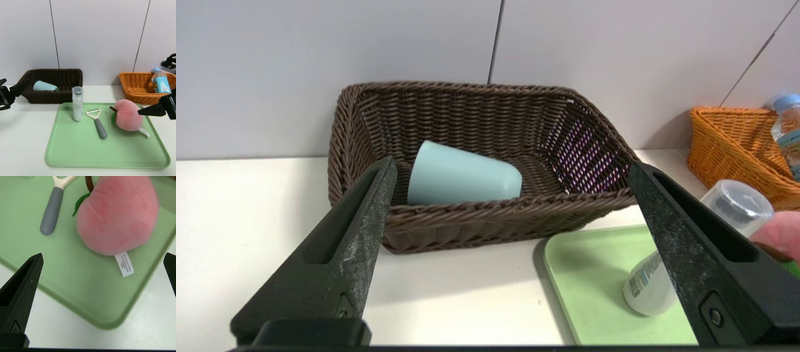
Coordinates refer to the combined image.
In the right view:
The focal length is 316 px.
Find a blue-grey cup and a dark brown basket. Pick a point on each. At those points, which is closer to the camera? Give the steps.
Blue-grey cup: pixel (462, 174), depth ≈ 29.7 cm
Dark brown basket: pixel (478, 97), depth ≈ 38.1 cm
Compare the depths: 29.7 < 38.1
Answer: blue-grey cup
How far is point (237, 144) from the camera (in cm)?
36.5
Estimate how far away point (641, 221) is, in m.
0.408
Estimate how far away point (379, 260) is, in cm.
30.7
